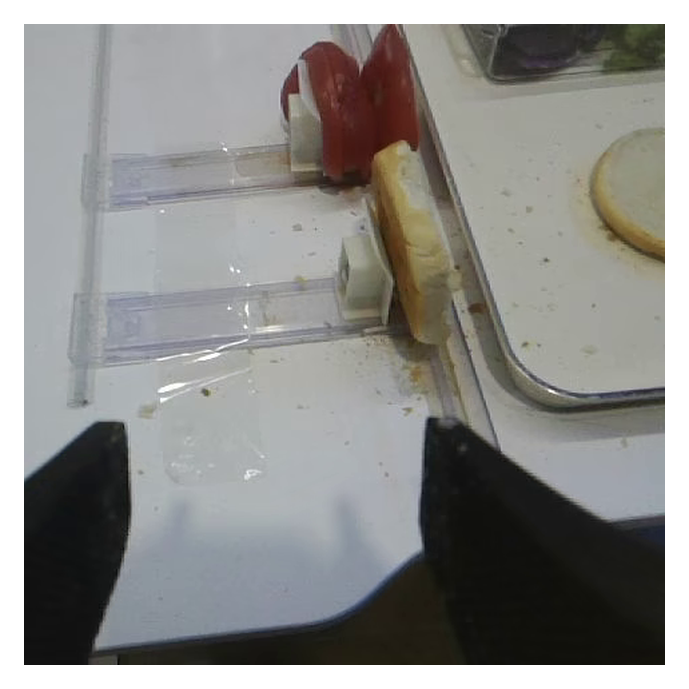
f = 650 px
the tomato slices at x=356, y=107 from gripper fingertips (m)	0.260
